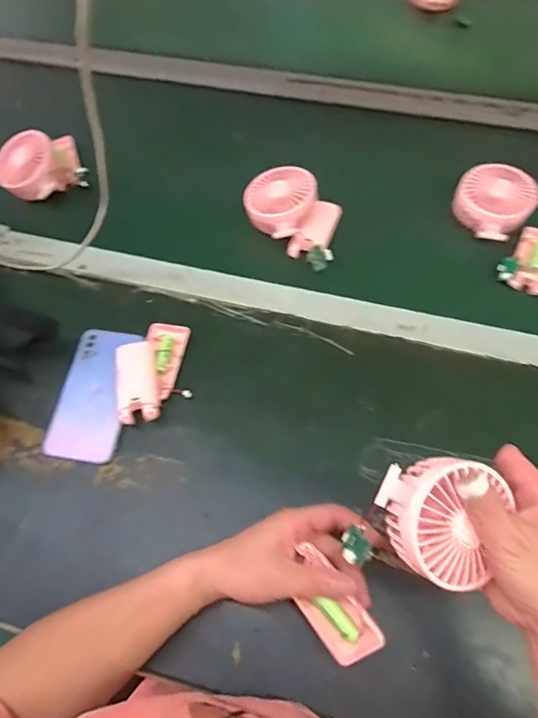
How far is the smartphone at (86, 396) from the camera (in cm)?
52.1
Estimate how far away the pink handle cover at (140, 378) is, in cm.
50.9
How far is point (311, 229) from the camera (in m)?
0.585
